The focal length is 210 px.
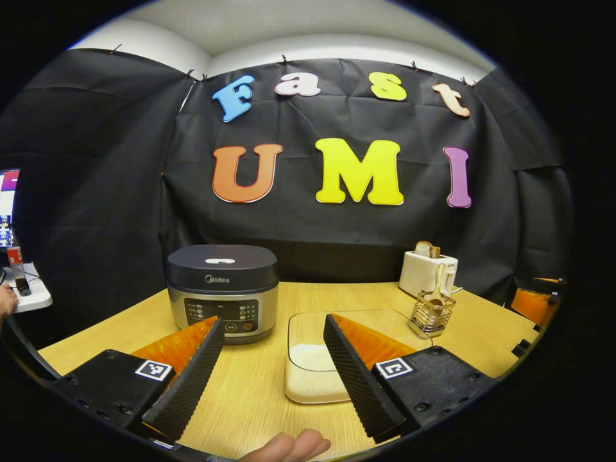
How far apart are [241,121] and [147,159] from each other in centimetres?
49.2

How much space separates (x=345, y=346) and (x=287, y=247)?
26.19 inches

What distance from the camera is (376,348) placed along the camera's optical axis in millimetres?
92

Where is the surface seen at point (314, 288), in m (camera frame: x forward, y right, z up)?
(0.708, 0.026, -0.234)

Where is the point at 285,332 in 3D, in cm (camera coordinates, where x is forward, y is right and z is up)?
(38.4, -4.1, -24.5)

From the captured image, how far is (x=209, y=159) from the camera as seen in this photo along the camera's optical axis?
2.553ft

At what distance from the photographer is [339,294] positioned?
25.49 inches

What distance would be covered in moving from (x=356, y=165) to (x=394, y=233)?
31.9 cm

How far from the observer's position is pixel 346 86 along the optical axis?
0.70 meters

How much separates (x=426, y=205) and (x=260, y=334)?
724 mm

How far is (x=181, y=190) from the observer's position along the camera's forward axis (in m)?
0.75

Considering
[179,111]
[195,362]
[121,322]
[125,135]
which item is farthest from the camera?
[179,111]

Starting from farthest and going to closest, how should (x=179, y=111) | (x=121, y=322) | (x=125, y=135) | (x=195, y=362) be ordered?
(x=179, y=111) > (x=125, y=135) > (x=121, y=322) > (x=195, y=362)

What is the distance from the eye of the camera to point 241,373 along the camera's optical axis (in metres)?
0.23

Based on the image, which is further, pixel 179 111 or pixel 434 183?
pixel 179 111

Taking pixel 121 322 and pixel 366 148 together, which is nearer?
pixel 121 322

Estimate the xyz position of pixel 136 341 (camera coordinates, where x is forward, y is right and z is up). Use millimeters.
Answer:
(222, -307, -238)

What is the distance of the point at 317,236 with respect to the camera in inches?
29.35

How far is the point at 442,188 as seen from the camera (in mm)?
667

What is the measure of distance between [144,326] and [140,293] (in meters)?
0.57

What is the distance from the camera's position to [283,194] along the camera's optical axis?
75.8 cm

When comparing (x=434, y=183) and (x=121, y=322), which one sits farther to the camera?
(x=434, y=183)

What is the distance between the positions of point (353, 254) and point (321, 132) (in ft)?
1.82
